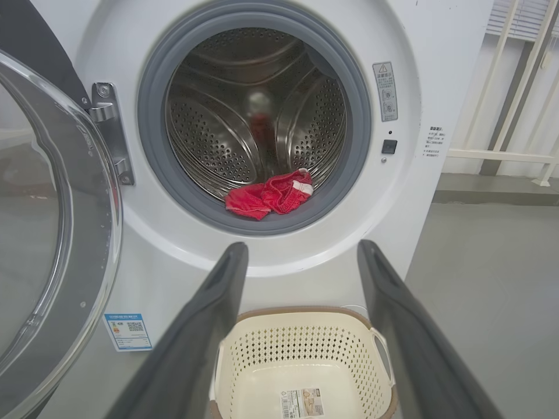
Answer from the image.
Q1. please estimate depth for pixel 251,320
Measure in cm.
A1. About 55.6 centimetres.

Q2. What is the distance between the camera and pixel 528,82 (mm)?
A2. About 1282 millimetres.

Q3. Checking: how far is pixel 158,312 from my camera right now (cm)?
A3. About 55.7 centimetres.

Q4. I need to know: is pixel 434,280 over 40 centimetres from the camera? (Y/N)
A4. Y.

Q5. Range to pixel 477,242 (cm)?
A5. About 108.7 centimetres.

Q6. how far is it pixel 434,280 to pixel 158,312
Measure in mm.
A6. About 809 millimetres.

